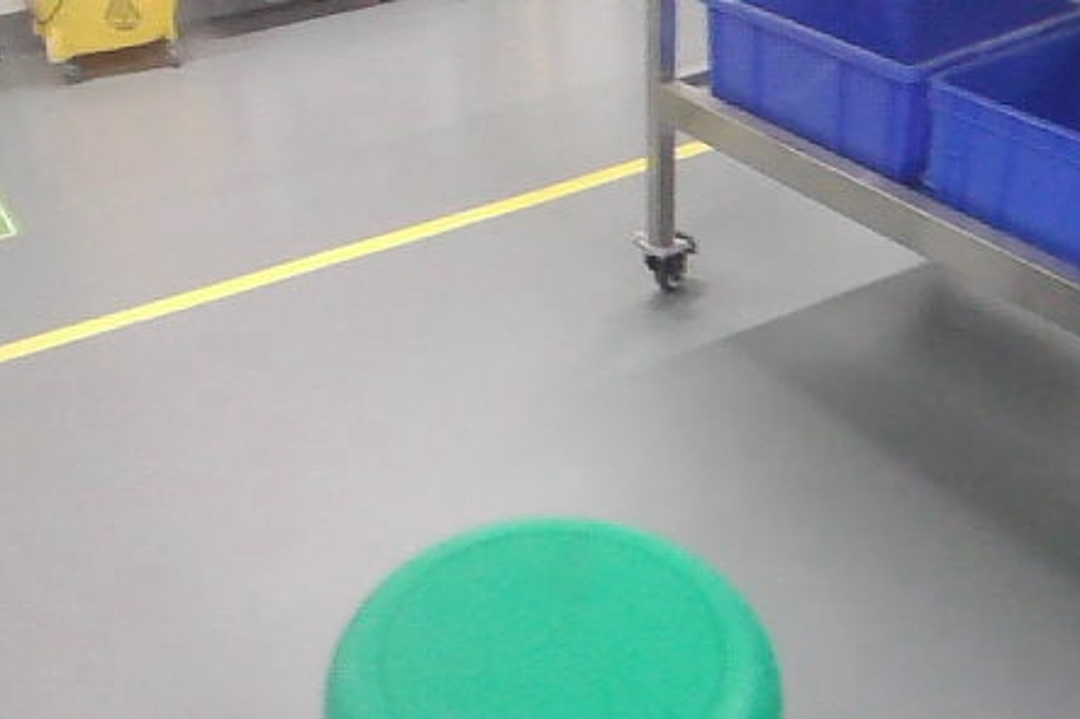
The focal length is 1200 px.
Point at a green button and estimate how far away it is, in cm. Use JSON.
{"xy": [552, 705], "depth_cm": 9.7}
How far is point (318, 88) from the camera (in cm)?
317.0
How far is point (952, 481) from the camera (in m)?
1.761
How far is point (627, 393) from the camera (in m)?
1.982
